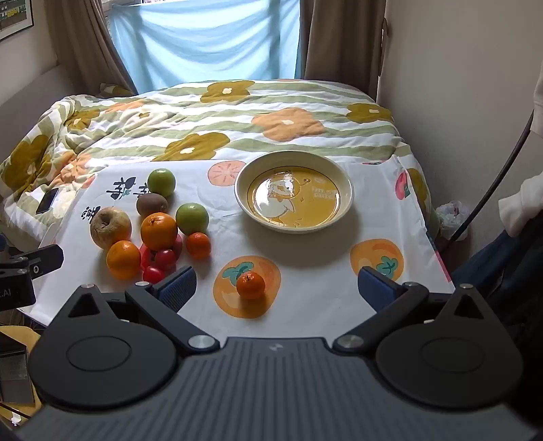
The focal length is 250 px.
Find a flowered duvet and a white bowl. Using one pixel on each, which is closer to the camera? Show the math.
Flowered duvet: at (227, 120), depth ≈ 101.8 cm
White bowl: at (283, 159), depth ≈ 49.5 cm
Depths: 49.5 < 101.8
Closer: white bowl
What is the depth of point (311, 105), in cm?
110.5
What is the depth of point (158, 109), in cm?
112.8
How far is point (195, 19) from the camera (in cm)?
124.9
